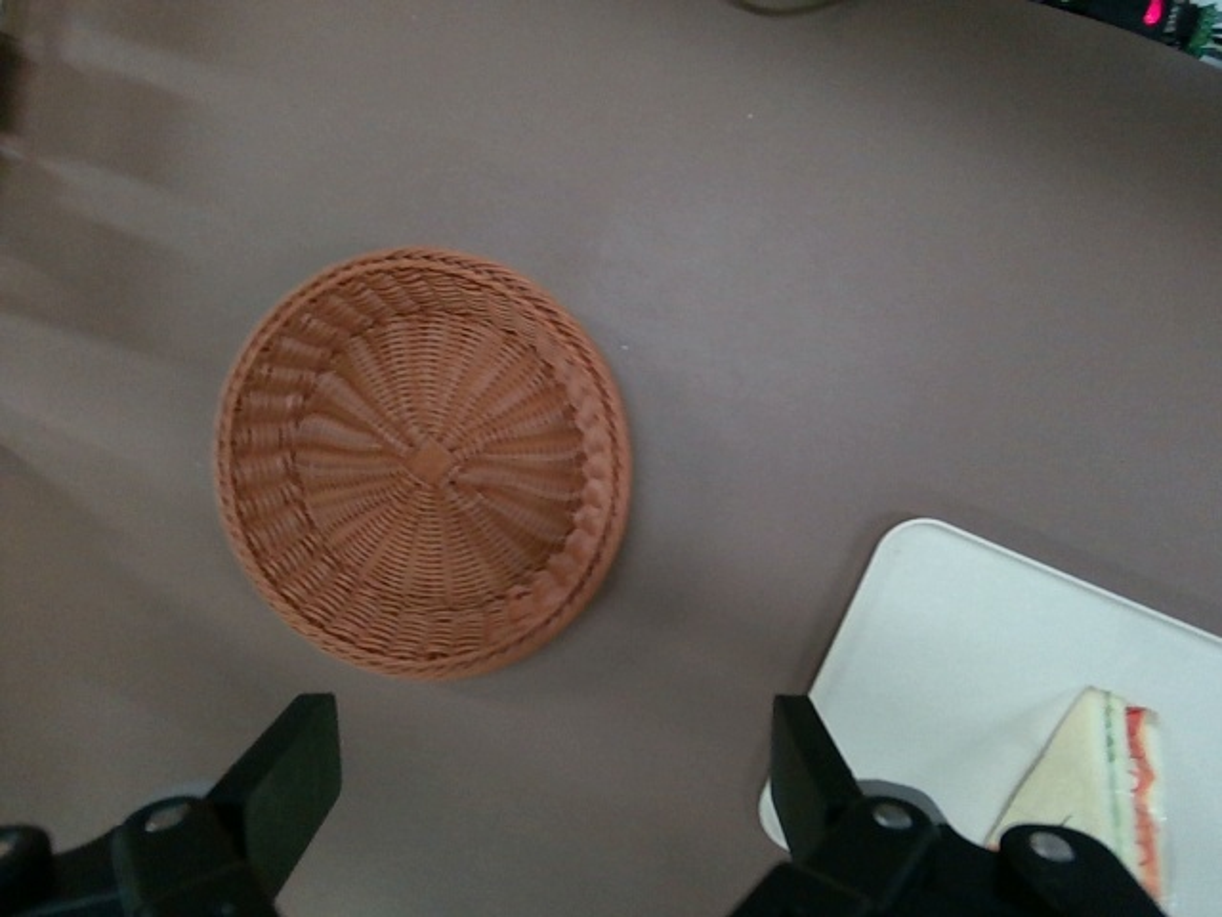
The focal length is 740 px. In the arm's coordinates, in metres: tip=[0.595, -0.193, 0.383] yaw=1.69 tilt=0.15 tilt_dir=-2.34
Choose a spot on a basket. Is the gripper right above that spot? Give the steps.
Basket: at (424, 459)
Spot straight below the gripper: (647, 514)
Offset right in the image ≈ -0.162 m
Offset up in the image ≈ 0.043 m
Image right, in the arm's axes = (cos(yaw), sin(yaw)) = (cos(1.69), sin(1.69)) = (-0.119, 0.993)
Image up, in the arm's axes = (-sin(yaw), cos(yaw)) = (-0.993, -0.119)
Move = offset right × image right + offset up × image up = -0.162 × (-0.119, 0.993) + 0.043 × (-0.993, -0.119) = (-0.023, -0.166) m
Goal = tip + move = (0.595, -0.193) + (-0.023, -0.166) = (0.572, -0.359) m
Distance to move = √((-0.023)² + (-0.166)²) = 0.168 m
Lined up (within 0.02 m)? 0.168 ≥ 0.02, so no
